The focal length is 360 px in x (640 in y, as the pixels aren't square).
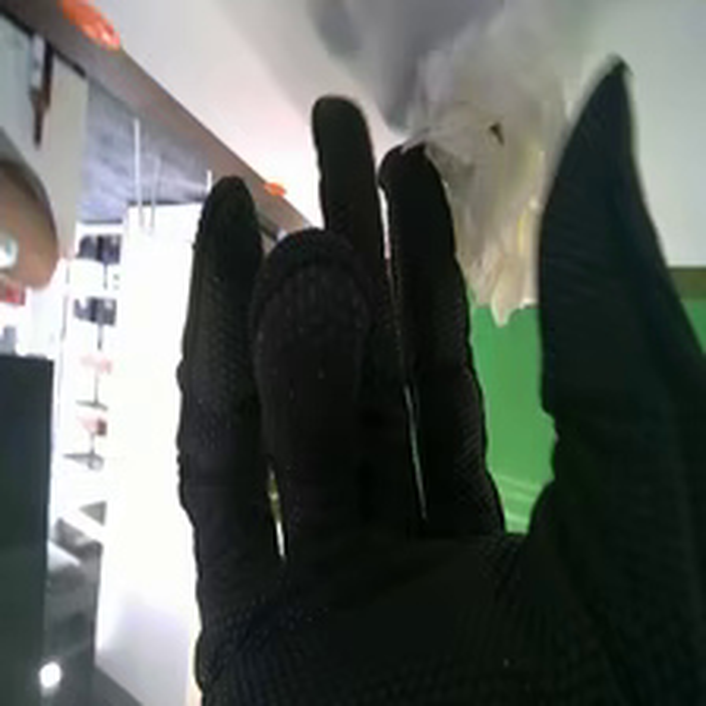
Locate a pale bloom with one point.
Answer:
(486, 159)

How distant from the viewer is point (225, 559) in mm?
96

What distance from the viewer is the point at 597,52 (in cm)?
10.8

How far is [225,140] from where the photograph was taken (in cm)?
17.8

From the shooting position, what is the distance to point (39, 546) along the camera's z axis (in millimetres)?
579

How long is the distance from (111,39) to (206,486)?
10.7cm

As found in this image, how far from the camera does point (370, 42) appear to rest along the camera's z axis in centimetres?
11.9

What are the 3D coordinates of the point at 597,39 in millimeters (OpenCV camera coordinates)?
(72, -52, 105)

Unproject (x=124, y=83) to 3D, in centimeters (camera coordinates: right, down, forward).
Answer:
(-10.0, -6.5, 15.2)

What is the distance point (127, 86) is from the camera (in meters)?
0.153

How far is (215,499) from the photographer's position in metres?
0.097

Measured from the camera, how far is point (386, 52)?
122mm
